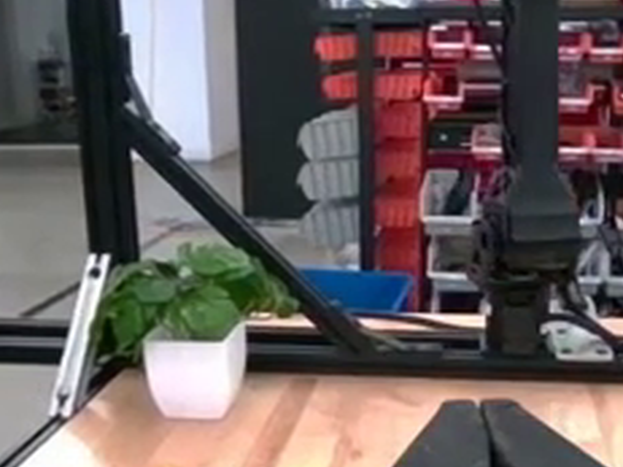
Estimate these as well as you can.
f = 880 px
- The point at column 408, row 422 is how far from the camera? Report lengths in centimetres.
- 67.8 cm.
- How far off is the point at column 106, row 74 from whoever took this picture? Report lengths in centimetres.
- 75.3 cm.
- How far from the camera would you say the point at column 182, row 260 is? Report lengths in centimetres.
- 68.8 cm.
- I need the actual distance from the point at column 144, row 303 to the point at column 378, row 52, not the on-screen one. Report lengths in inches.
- 85.7 in.
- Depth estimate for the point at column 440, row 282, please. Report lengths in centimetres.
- 244.1 cm.
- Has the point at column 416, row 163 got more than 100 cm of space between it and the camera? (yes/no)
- Yes.
